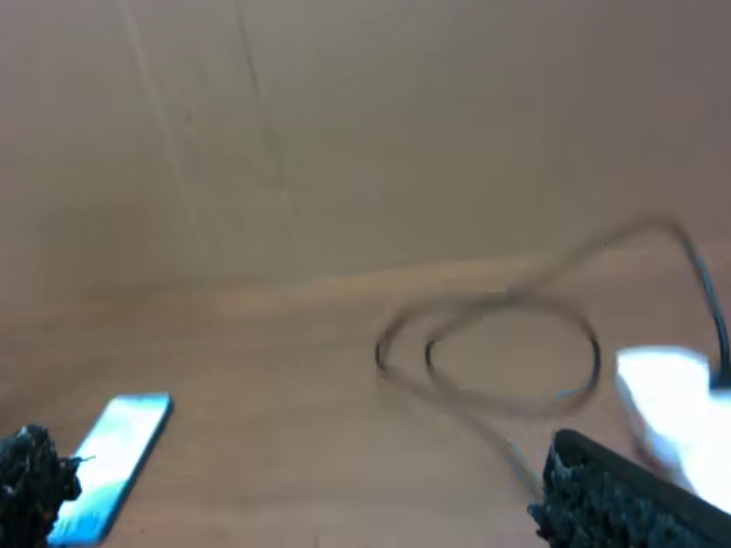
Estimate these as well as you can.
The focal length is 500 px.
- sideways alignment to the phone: Left: 0.19 m
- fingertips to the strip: 0.33 m
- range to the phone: 0.45 m
